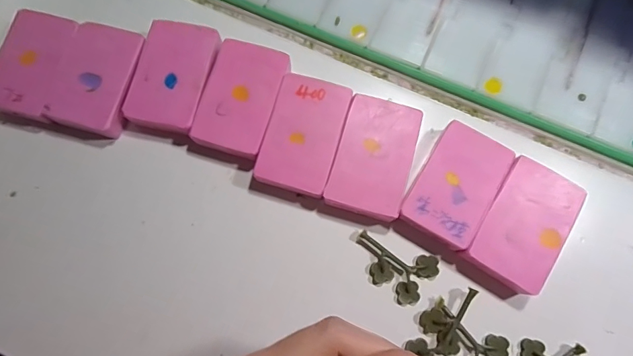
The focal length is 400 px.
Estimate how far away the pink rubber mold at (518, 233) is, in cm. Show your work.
Endpoints: (558, 173), (499, 281)
Physical size ≈ 7.3 cm
Size in the image = √((558 - 499)² + (281 - 173)²) = 123 px
Depth = focal length × physical size / size in the image = 400 × 7.3 / 123 = 23.7 cm
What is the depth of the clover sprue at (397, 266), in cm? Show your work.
Endpoints: (355, 242), (439, 273)
Physical size ≈ 5.3 cm
Size in the image = √((439 - 355)² + (273 - 242)²) = 90 px
Depth = focal length × physical size / size in the image = 400 × 5.3 / 90 = 23.6 cm
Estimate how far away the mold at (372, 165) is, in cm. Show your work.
Endpoints: (389, 101), (358, 213)
Physical size ≈ 7.2 cm
Size in the image = √((389 - 358)² + (213 - 101)²) = 116 px
Depth = focal length × physical size / size in the image = 400 × 7.2 / 116 = 24.8 cm
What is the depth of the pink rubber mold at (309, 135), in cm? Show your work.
Endpoints: (319, 79), (286, 189)
Physical size ≈ 7.1 cm
Size in the image = √((319 - 286)² + (189 - 79)²) = 115 px
Depth = focal length × physical size / size in the image = 400 × 7.1 / 115 = 24.7 cm
